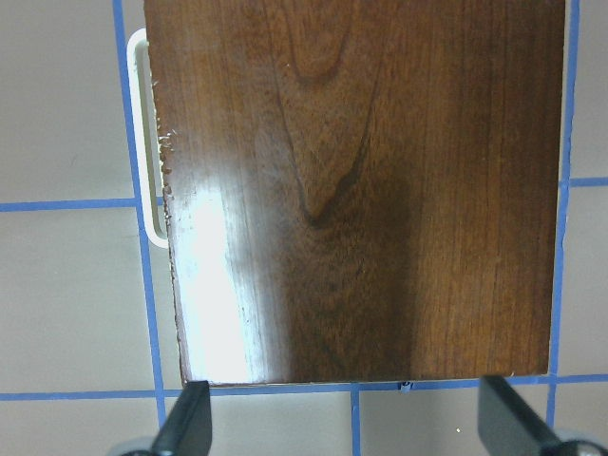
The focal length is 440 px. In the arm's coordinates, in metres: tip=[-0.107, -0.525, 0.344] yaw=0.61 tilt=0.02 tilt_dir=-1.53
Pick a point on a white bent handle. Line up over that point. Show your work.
White bent handle: at (138, 40)
Where the gripper would land: (328, 287)
Offset right in the image ≈ -0.137 m
Offset up in the image ≈ 0.178 m
Image right, in the arm's axes = (cos(yaw), sin(yaw)) = (cos(0.61), sin(0.61)) = (0.820, 0.573)
Image up, in the arm's axes = (-sin(yaw), cos(yaw)) = (-0.573, 0.820)
Move = offset right * image right + offset up * image up = -0.137 * (0.820, 0.573) + 0.178 * (-0.573, 0.820) = (-0.214, 0.067) m
Goal = tip + move = (-0.107, -0.525) + (-0.214, 0.067) = (-0.321, -0.458) m
Distance to move = sqrt((-0.214)^2 + 0.067^2) = 0.224 m
Already lined up (within 0.02 m)? 0.224 >= 0.02, so no
